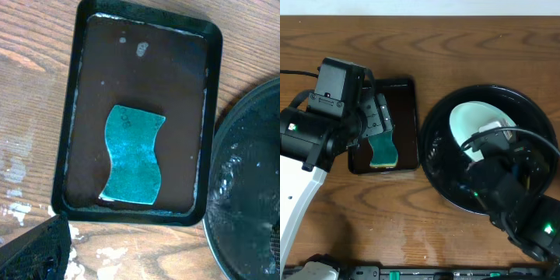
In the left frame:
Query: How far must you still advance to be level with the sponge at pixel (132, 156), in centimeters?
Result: 21.5 centimeters
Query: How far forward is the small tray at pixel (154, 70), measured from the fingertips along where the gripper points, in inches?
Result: 11.2 inches
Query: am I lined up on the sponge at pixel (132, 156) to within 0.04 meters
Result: No
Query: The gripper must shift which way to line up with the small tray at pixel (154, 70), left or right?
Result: Left
